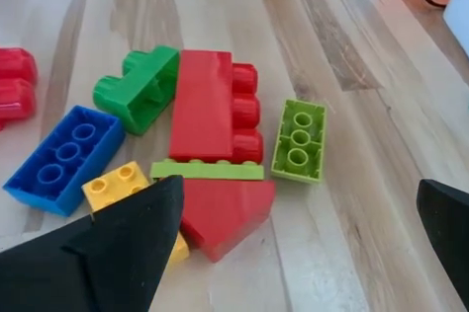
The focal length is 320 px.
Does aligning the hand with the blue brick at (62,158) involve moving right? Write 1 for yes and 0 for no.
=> 0
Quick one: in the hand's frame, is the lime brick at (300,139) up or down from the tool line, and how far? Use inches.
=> The up/down move of the end effector in its own frame that lines it up with the lime brick at (300,139) is 1 inch down.
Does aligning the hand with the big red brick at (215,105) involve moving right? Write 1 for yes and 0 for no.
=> 0
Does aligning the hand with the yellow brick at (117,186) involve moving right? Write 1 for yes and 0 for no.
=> 0
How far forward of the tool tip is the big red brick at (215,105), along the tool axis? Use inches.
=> 4 inches along the approach axis.
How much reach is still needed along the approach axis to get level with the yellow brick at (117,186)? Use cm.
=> Roughly 7 centimeters.
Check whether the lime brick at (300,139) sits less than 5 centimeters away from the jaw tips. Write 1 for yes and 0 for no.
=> 0
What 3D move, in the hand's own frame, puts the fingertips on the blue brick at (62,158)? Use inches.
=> Move 5 inches to the left, 1 inch down and 3 inches forward.
